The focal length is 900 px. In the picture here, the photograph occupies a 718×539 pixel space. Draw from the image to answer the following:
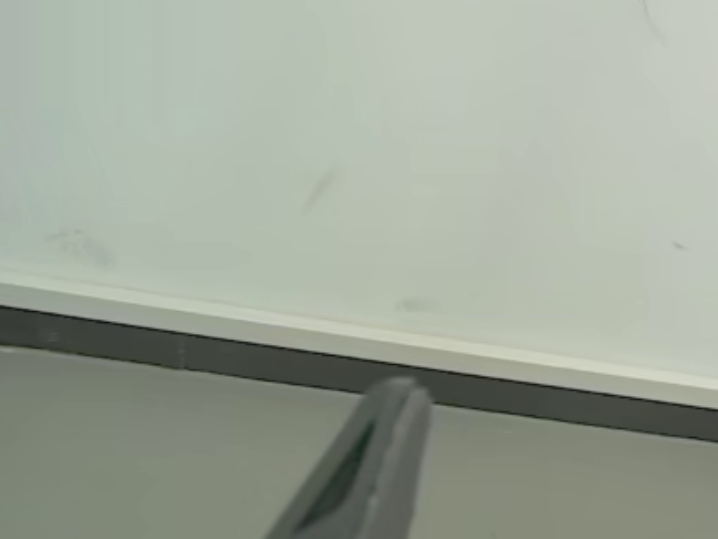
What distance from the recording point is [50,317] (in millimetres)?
803

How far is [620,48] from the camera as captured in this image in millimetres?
602

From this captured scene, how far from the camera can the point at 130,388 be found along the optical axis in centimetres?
79.6

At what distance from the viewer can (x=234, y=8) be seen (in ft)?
2.10

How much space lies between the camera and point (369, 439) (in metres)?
0.10

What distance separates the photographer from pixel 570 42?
0.61 m

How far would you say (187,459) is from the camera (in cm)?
73.3

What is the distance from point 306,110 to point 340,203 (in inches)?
3.01

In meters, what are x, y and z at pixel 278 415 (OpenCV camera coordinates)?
(-0.064, 0.123, 0.779)

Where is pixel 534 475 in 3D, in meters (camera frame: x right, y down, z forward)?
(0.146, 0.174, 0.733)

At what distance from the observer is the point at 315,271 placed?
748 mm

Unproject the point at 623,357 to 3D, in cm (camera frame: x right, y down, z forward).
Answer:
(22.7, 7.5, 74.5)

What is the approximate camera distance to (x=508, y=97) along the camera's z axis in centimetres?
63.7
